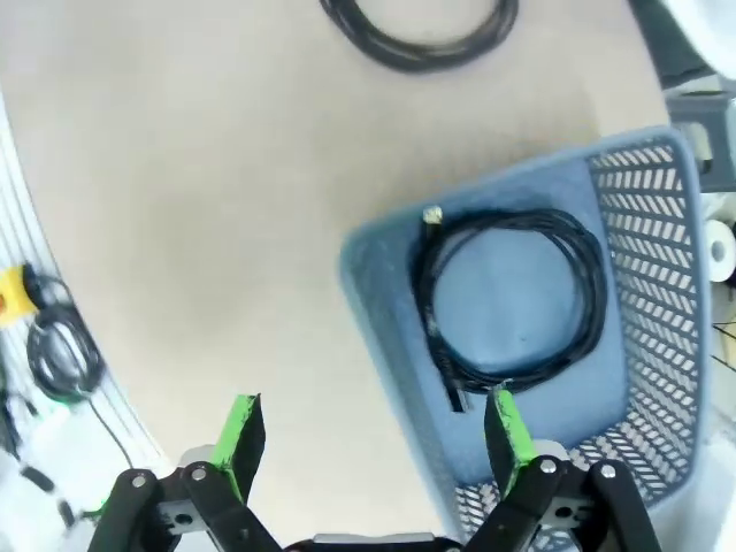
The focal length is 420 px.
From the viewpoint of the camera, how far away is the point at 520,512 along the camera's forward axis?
77 mm

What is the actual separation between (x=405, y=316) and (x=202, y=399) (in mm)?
204

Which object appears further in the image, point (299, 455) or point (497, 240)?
point (299, 455)

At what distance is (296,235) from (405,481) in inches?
10.30

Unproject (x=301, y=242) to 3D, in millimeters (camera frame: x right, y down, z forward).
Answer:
(-52, -34, 324)

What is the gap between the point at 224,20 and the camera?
0.275 m

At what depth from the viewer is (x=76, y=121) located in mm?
293

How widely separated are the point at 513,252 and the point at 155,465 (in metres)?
0.586

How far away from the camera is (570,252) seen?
32.3cm

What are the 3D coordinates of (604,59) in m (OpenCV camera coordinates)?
(0.205, -0.196, 0.282)

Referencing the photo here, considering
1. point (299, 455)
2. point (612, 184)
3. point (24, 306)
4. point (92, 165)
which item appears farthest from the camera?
point (24, 306)

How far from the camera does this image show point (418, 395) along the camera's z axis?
1.075 ft

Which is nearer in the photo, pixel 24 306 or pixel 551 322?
pixel 551 322

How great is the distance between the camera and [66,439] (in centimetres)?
49.0

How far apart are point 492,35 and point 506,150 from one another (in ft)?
0.306

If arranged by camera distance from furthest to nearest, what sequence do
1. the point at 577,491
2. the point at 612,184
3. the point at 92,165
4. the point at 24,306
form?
the point at 24,306 → the point at 92,165 → the point at 612,184 → the point at 577,491

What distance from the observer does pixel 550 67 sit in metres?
0.287

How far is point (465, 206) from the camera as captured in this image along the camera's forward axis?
1.031 feet

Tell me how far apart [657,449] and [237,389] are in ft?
1.315

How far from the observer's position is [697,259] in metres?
0.207

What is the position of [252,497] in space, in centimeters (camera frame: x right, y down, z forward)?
(-12.3, 22.6, 39.1)

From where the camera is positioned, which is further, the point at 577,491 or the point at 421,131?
the point at 421,131

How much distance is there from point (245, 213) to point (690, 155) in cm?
31.7
